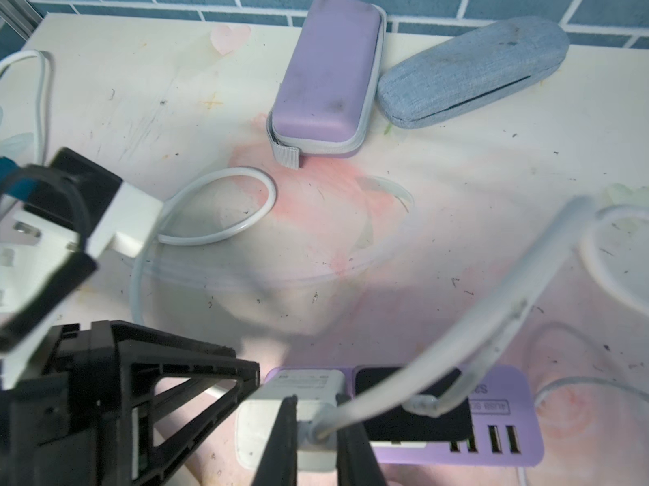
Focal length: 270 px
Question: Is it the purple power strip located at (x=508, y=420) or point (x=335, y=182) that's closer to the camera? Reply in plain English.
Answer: The purple power strip located at (x=508, y=420) is the nearer one.

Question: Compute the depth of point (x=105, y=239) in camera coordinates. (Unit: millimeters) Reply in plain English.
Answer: Around 117 millimetres.

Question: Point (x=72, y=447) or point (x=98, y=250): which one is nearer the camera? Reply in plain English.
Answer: Should be point (x=72, y=447).

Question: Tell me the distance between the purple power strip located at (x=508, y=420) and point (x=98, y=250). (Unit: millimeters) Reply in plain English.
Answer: Roughly 220 millimetres in a straight line.

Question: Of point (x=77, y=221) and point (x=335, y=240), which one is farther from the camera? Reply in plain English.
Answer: Point (x=335, y=240) is the farther one.

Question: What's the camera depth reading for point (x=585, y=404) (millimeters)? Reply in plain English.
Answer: Approximately 183 millimetres.

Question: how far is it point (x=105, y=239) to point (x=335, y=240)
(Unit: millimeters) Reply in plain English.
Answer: Around 160 millimetres.

